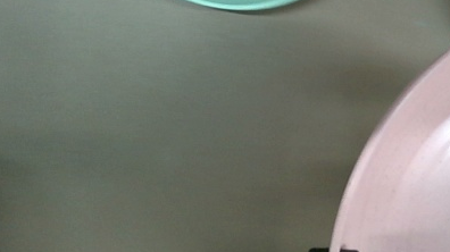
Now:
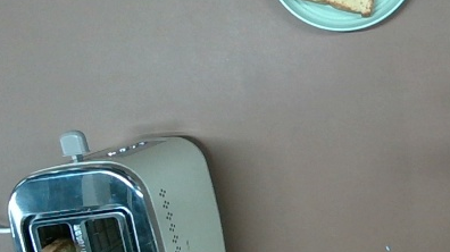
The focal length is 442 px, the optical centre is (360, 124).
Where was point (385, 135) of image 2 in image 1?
[249, 193]
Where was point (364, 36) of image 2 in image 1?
[242, 25]
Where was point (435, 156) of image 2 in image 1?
[322, 239]
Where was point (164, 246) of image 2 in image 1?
out of view
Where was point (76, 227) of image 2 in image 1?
out of view
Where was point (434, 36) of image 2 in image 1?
[362, 53]
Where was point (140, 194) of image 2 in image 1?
out of view
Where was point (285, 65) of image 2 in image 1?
[92, 38]
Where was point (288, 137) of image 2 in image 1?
[75, 165]
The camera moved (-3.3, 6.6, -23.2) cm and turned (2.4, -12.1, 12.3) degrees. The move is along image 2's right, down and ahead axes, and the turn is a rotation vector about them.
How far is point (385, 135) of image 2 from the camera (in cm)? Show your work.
Match in image 1: (249, 193)
Lens distortion: small
Without the rotation = (249, 193) rotated by (-2.4, 12.1, -12.3) degrees = (362, 222)
Parallax in y = 222 − 135 = 87 px
Pixels from centre = 222 − 124 = 98 px
Depth = (focal length × move down − pixels from centre × move ahead) ÷ parallax = (442 × 6.6 − 98 × (-23.2)) ÷ 87 = (2917.2 − (-2273.6)) ÷ 87 = 5190.8 ÷ 87 = 59.7 cm
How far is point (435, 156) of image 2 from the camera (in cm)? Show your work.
Match in image 1: (322, 239)
Lens distortion: small
Without the rotation = (322, 239) rotated by (-2.4, 12.1, -12.3) degrees = (443, 256)
Parallax in y = 256 − 156 = 100 px
Pixels from centre = 256 − 124 = 132 px
Depth = (focal length × move down − pixels from centre × move ahead) ÷ parallax = (442 × 6.6 − 132 × (-23.2)) ÷ 100 = (2917.2 − (-3062.4)) ÷ 100 = 5979.6 ÷ 100 = 59.8 cm
